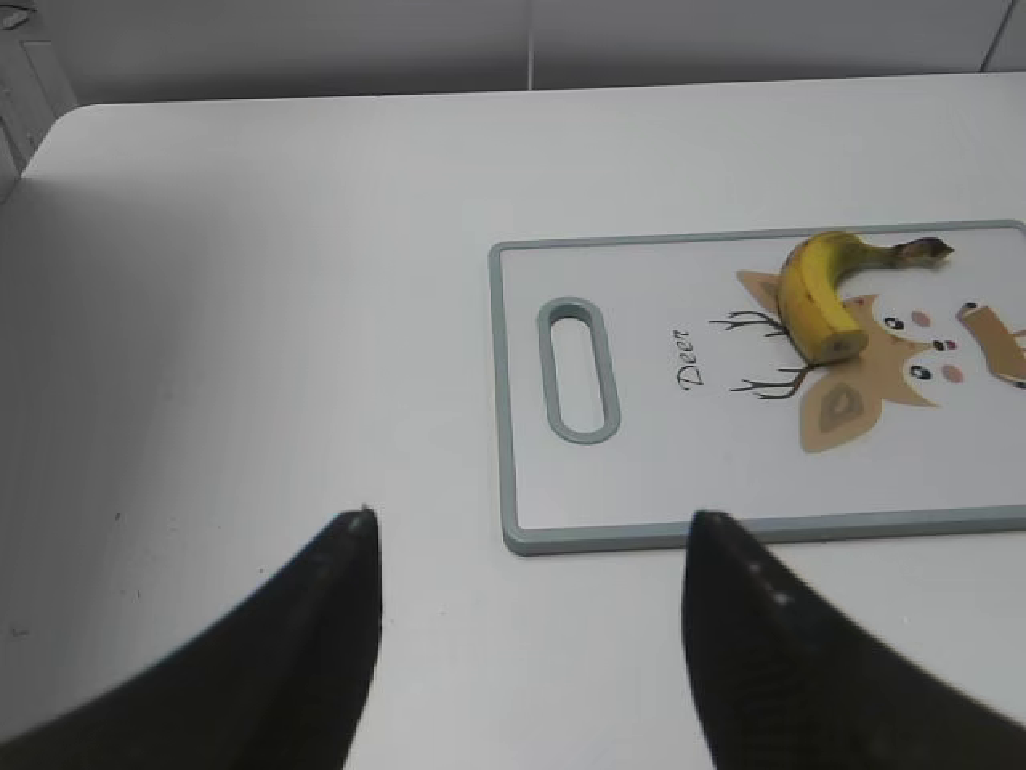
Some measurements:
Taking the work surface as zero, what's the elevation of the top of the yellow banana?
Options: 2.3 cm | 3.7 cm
3.7 cm

